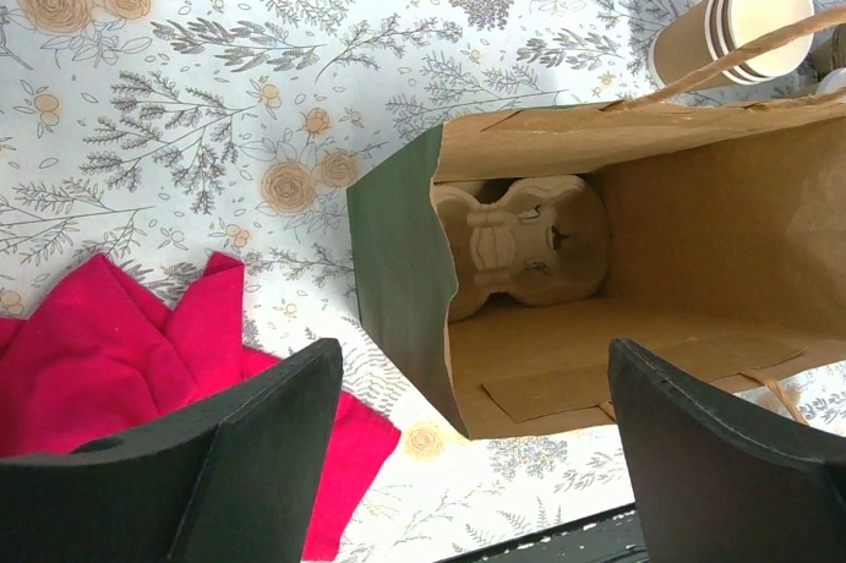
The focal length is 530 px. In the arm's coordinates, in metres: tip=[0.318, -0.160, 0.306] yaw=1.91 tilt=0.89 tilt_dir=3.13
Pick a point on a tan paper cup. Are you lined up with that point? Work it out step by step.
Tan paper cup: pixel (769, 3)
Where the gripper would land if it went straight down: (435, 321)
Offset right in the picture ~ 0.312 m
Offset up in the picture ~ 0.215 m
Picture right, in the arm's axes = (cos(yaw), sin(yaw)) = (cos(1.91), sin(1.91)) = (-0.333, 0.943)
Picture up, in the arm's axes = (-sin(yaw), cos(yaw)) = (-0.943, -0.333)
Move = offset right * picture right + offset up * picture up = 0.312 * (-0.333, 0.943) + 0.215 * (-0.943, -0.333) = (-0.307, 0.223) m
New position = tip + move = (0.318, -0.160) + (-0.307, 0.223) = (0.011, 0.063) m
Length of the move = sqrt((-0.307)**2 + 0.223**2) = 0.379 m
Lined up (within 0.02 m)? 0.379 >= 0.02, so no
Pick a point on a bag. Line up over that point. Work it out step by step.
Bag: pixel (736, 186)
Where the gripper would land if it went straight down: (435, 321)
Offset right in the picture ~ 0.201 m
Offset up in the picture ~ 0.061 m
Picture right, in the arm's axes = (cos(yaw), sin(yaw)) = (cos(1.91), sin(1.91)) = (-0.333, 0.943)
Picture up, in the arm's axes = (-sin(yaw), cos(yaw)) = (-0.943, -0.333)
Move = offset right * picture right + offset up * picture up = 0.201 * (-0.333, 0.943) + 0.061 * (-0.943, -0.333) = (-0.124, 0.169) m
New position = tip + move = (0.318, -0.160) + (-0.124, 0.169) = (0.194, 0.009) m
Length of the move = sqrt((-0.124)**2 + 0.169**2) = 0.210 m
Already lined up (within 0.02 m)? 0.210 >= 0.02, so no
